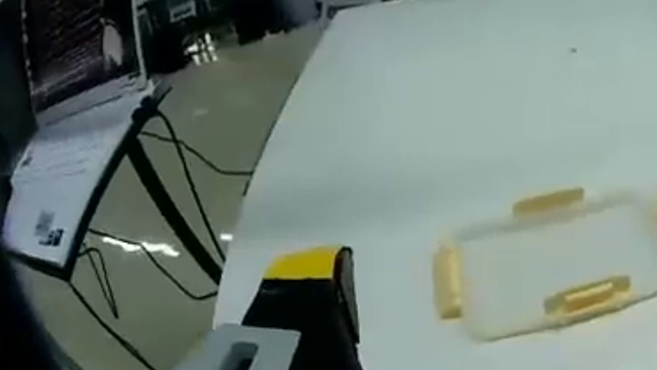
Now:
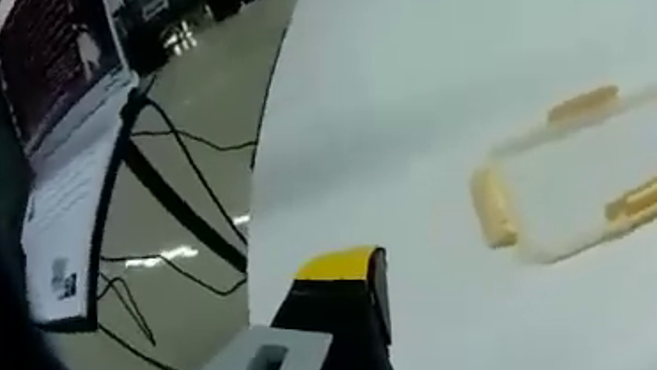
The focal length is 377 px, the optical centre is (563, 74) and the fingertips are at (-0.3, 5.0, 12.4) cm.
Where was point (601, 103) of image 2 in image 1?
[565, 203]
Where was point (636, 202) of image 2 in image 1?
[575, 301]
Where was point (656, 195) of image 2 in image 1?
[595, 297]
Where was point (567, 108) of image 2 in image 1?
[532, 204]
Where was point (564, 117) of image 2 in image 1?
[528, 212]
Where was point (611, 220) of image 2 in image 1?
[549, 313]
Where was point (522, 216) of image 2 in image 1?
[471, 296]
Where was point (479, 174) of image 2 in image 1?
[441, 251]
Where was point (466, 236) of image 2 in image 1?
[421, 303]
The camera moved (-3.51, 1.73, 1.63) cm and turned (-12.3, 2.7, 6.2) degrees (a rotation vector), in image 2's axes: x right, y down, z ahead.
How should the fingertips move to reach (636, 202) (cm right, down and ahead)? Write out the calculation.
Match in image 1: (575, 301)
Lens distortion: noticeable, but triangulation still works here
Corrected for the turn = (575, 301) rotated by (12.3, -2.7, -6.2) degrees = (575, 200)
Shift in x = 575 - 636 = -61 px
Pixels from centre = 575 - 563 = 12 px
Depth = (focal length · move right - pixels from centre · move ahead) / shift = (377 · (-3.51) - 12 · 1.63) / (-61) = (-1323.27 - 19.56) / (-61) = -1342.83 / (-61) = 22.0 cm
Right of the camera ≈ 4.5 cm
Down from the camera ≈ 7.9 cm
Offset = (right, down, depth) - fingertips = (4.5, 7.9, 22.0) - (-0.3, 5.0, 12.4) = (4.8, 2.9, 9.6) cm
Would the fingertips close on that exact spot? no
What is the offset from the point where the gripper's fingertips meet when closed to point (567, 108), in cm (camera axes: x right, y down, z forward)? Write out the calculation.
Match in image 1: (532, 204)
Lens distortion: small
Corrected for the turn = (532, 204) rotated by (12.3, -2.7, -6.2) degrees = (525, 122)
Shift in x = 525 - 567 = -42 px
Pixels from centre = 525 - 563 = -38 px
Depth = (focal length · move right - pixels from centre · move ahead) / shift = (377 · (-3.51) - (-38) · 1.63) / (-42) = (-1323.27 - (-61.94)) / (-42) = -1261.33 / (-42) = 30.0 cm
Right of the camera = (x - centre x) · depth / focal length = (567 - 563) · 30.0 / 377 = 0.3 cm
Down from the camera = (y - centre y) · depth / focal length = (108 - 74) · 30.0 / 377 = 2.7 cm
Offset = (right, down, depth) - fingertips = (0.3, 2.7, 30.0) - (-0.3, 5.0, 12.4) = (0.6, -2.3, 17.6) cm
Would the fingertips close on that exact spot? no
